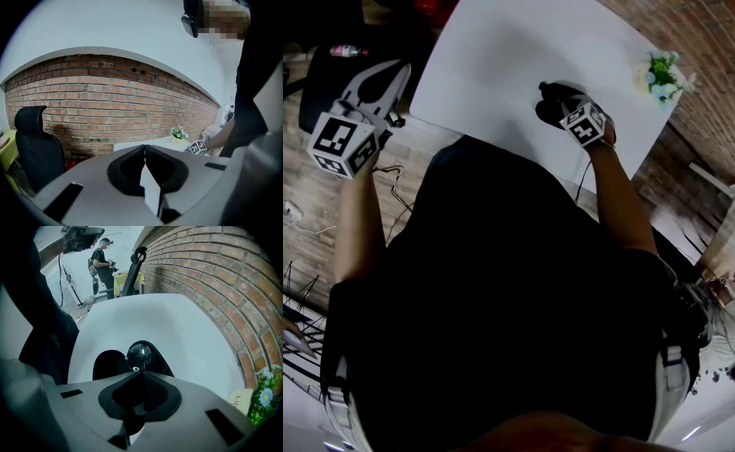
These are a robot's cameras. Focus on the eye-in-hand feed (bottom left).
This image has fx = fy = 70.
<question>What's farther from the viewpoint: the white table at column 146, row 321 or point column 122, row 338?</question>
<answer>The white table at column 146, row 321 is the more distant one.</answer>
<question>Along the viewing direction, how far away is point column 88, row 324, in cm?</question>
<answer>About 22.9cm from the camera.</answer>
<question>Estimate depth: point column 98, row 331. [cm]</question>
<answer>That's 20.6cm.</answer>
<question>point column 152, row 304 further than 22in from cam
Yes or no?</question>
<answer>no</answer>
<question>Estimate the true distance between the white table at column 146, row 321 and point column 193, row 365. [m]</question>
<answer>Best guess: 0.195m.</answer>
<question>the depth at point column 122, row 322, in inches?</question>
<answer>8.8in from the camera.</answer>
